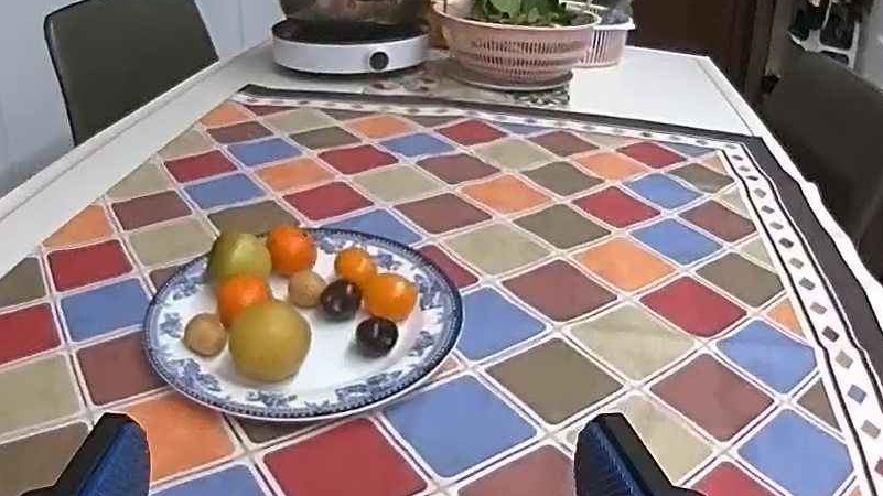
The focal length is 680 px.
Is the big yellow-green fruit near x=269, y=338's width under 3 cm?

no

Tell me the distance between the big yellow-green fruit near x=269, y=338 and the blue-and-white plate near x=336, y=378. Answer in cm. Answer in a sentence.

That's roughly 5.0 cm.

